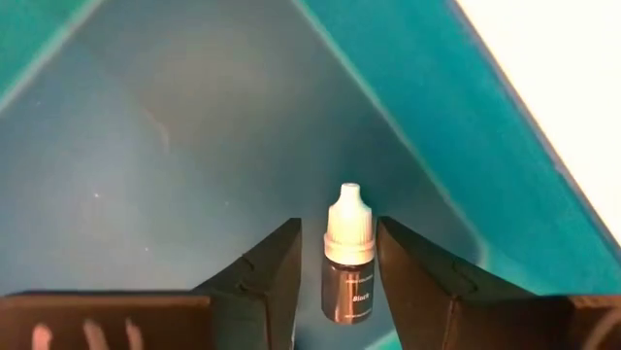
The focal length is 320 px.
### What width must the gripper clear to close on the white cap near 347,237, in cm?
The white cap near 347,237: about 1.4 cm.

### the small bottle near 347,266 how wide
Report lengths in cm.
1.6 cm

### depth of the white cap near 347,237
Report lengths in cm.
Somewhere near 10.1 cm.

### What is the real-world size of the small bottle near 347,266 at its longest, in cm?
around 4.7 cm

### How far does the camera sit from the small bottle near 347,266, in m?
About 0.102 m from the camera.

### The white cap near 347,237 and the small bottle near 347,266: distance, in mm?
It comes to 10 mm.

